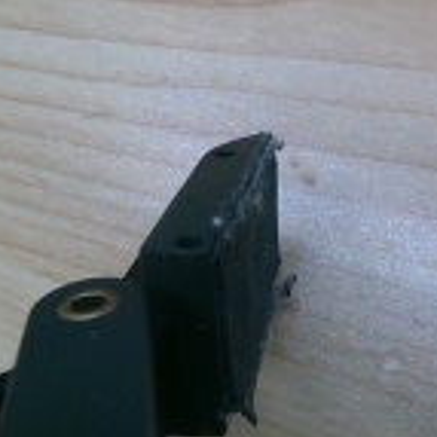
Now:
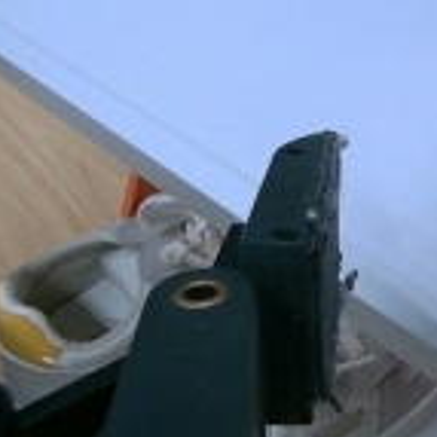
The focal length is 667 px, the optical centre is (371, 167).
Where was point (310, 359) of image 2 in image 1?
on the gripper
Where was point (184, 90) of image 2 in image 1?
out of view
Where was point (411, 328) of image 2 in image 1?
moved
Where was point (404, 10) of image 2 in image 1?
out of view
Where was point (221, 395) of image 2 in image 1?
on the gripper
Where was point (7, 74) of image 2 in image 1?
out of view
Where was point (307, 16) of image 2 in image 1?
out of view
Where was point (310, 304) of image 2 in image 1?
on the gripper
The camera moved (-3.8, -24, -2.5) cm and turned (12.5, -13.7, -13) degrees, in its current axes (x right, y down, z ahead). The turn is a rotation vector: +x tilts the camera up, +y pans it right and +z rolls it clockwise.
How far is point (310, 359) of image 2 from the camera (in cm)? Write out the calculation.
In image 1: it moves with the camera, so can't triangulate
Depth by eye ~ 7.4 cm
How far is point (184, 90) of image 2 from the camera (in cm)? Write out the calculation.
In image 1: out of view, so can't triangulate
Depth by eye ~ 18.2 cm
